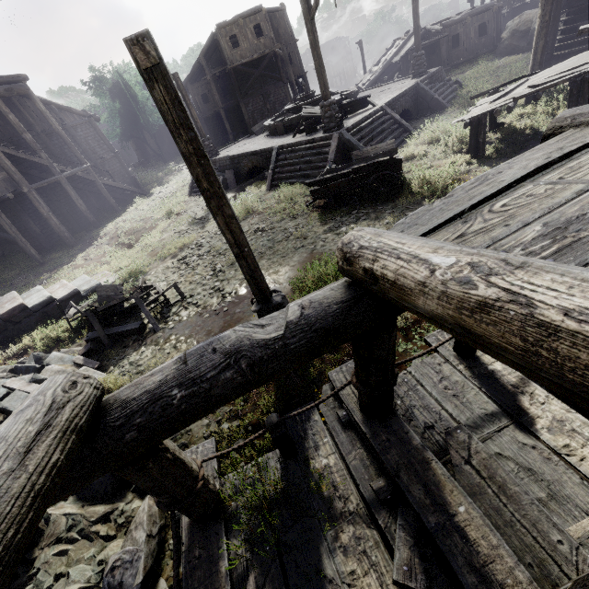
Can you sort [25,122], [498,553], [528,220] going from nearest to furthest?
1. [528,220]
2. [498,553]
3. [25,122]

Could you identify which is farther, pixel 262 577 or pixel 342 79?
pixel 342 79

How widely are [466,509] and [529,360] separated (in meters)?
2.60

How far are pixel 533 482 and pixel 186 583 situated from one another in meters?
3.59

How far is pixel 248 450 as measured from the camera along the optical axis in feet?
13.9

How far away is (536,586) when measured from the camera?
2.23 meters

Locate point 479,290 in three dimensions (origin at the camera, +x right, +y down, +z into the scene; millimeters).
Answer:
(700, -16, 1117)

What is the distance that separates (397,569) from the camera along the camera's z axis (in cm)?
257

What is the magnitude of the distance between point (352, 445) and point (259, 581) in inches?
64.7

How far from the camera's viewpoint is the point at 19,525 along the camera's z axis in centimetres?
117

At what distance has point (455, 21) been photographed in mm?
24750

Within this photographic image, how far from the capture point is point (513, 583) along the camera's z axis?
2.28 metres

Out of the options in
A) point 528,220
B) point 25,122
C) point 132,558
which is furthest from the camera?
point 25,122

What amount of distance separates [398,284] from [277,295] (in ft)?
11.3

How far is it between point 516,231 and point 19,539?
259cm

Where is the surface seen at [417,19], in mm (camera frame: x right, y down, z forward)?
(7001, -15654, 16781)

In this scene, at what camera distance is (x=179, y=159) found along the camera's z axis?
3672 centimetres

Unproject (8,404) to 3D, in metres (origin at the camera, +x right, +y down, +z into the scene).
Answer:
(-5.56, 2.14, 5.73)

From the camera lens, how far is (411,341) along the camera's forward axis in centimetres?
492

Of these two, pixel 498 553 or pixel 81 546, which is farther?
pixel 81 546

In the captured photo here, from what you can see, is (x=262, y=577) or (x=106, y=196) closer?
(x=262, y=577)

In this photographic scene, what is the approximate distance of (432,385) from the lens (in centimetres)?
393

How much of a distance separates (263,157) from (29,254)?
15256 mm
